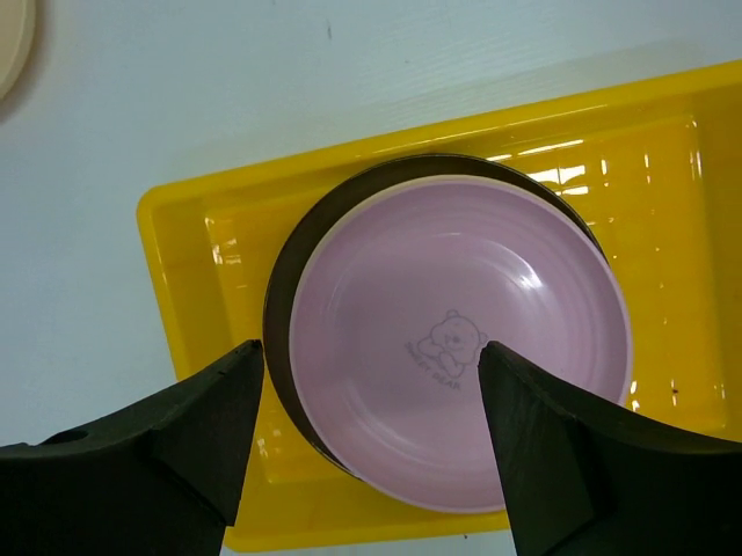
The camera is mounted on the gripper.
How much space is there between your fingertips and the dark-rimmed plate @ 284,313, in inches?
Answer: About 6.0 in straight-line.
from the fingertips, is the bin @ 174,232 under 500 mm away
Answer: yes
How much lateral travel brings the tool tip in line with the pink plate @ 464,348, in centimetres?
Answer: 5.7 cm to the right.
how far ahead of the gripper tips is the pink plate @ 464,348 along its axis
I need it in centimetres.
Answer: The pink plate @ 464,348 is 7.5 cm ahead.
